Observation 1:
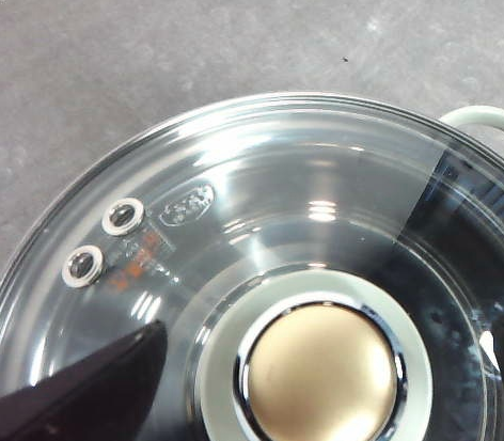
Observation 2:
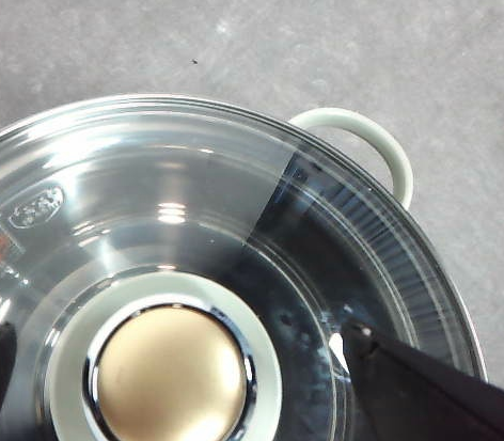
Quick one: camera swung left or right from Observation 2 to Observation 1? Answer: Left
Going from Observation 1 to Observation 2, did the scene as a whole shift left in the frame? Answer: Yes
